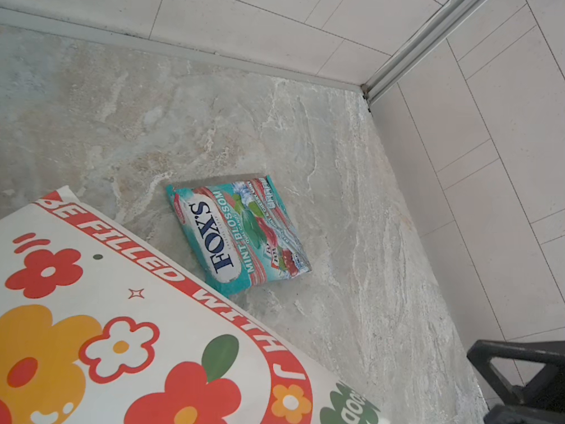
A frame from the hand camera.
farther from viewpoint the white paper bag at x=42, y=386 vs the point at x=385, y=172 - The point at x=385, y=172.
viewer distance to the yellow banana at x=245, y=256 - Yellow banana not visible.
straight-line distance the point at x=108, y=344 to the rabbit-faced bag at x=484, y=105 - Can't see any rabbit-faced bag.
